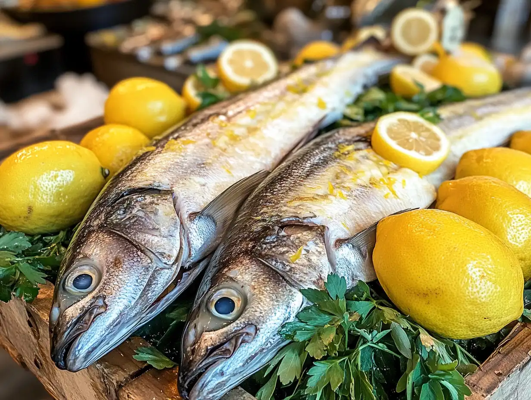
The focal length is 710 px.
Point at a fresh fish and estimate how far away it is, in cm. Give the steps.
Position in the image: (185, 202)
Opposite edges: (52, 335), (368, 51)
Span in the image = sqrt((368 - 52)^2 + (335 - 51)^2) = 425 px
Actual span: about 27.3 cm
Distance = focal length * actual span / span in the image = 710 * 27.3 / 425 = 45.6 cm
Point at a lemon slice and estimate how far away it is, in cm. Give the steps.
Position in the image: (410, 142)
Opposite edges: (374, 128), (446, 155)
Span in the image = sqrt((446 - 374)^2 + (155 - 128)^2) = 77 px
Actual span: about 5.6 cm
Distance = focal length * actual span / span in the image = 710 * 5.6 / 77 = 51.6 cm
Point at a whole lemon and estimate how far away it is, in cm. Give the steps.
Position in the image: (448, 273)
Opposite edges: (377, 231), (520, 314)
Span in the image = sqrt((520 - 377)^2 + (314 - 231)^2) = 165 px
Actual span: about 9.5 cm
Distance = focal length * actual span / span in the image = 710 * 9.5 / 165 = 40.9 cm
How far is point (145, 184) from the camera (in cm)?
46.1
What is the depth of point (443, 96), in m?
0.62
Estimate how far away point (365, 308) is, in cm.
41.6
